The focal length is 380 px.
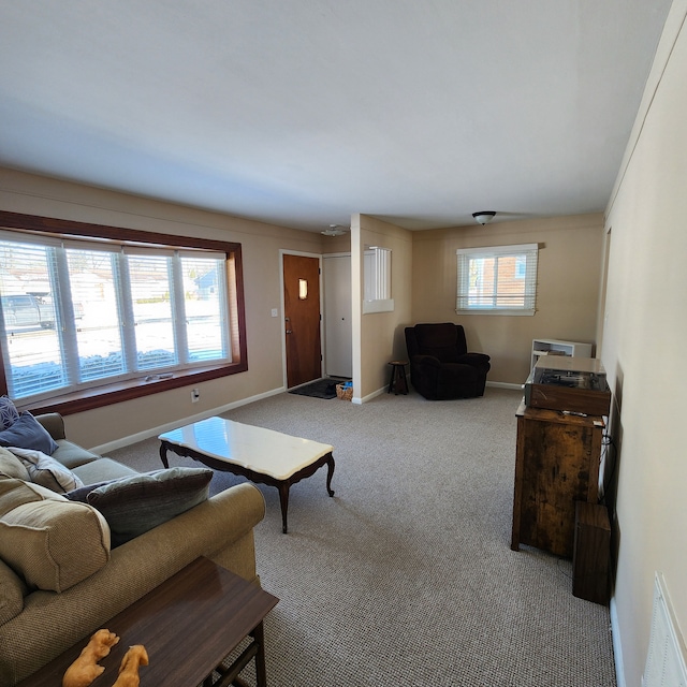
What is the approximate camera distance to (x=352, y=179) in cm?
320

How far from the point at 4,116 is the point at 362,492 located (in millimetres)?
3088

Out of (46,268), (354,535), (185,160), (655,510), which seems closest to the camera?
(655,510)

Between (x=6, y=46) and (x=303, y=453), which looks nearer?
(x=6, y=46)

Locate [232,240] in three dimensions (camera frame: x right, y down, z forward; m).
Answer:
(-1.37, -1.26, 4.62)

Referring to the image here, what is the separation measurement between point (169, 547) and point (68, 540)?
1.03 feet

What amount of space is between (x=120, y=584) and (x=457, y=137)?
272 centimetres

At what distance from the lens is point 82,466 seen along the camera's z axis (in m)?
2.27

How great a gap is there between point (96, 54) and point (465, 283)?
5.06 meters

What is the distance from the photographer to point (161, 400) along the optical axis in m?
3.91

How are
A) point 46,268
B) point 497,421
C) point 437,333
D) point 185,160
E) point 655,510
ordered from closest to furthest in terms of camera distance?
point 655,510 → point 185,160 → point 46,268 → point 497,421 → point 437,333

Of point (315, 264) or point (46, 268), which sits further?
point (315, 264)

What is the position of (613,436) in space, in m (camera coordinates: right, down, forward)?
(1.47, 0.51, 2.05)

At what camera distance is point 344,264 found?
19.8ft

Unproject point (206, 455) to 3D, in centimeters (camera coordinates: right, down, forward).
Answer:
(-90, 74, 247)

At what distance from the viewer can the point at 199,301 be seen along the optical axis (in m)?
4.46

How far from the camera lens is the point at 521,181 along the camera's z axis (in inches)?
130

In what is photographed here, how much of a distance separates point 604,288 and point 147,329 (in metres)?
4.80

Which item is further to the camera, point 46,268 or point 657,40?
point 46,268

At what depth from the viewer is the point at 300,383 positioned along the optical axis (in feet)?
19.3

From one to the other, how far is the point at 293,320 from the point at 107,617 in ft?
15.6

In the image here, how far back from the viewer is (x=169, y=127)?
215 centimetres

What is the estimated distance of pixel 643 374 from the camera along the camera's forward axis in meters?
1.40
